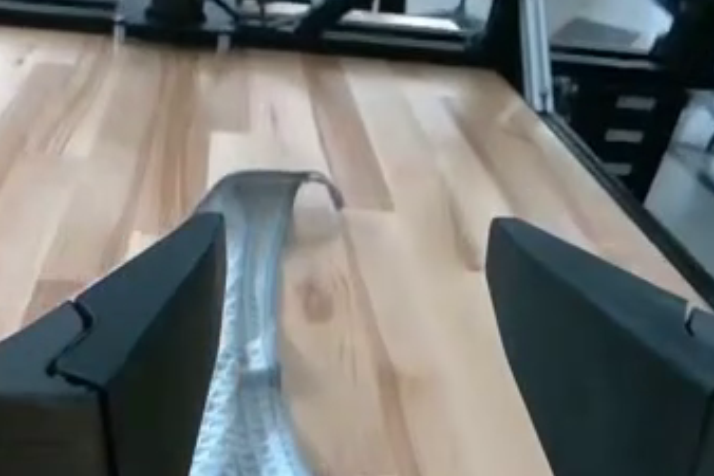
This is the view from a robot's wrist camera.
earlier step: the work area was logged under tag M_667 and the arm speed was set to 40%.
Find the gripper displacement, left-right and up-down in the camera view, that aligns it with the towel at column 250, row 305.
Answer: left by 3.8cm and down by 15.8cm
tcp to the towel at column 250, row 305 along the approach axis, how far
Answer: about 22.4cm
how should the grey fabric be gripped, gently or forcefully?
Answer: gently
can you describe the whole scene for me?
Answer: a greyish piece of fabric sits on a light wooden tabletop, with two dark gripper fingers in the foreground. behind the table there's some dark equipment and a pale metal post, plus a black unit with drawers off to the right.
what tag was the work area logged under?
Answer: the work area was logged under tag M_667.
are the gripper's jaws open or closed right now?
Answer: open, with a wide gap
